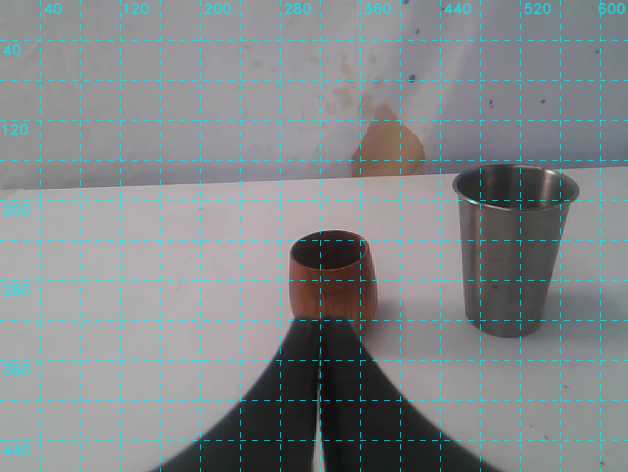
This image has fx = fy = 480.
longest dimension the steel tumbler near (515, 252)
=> 14.1 cm.
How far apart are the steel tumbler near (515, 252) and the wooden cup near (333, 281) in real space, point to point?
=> 13.7 cm.
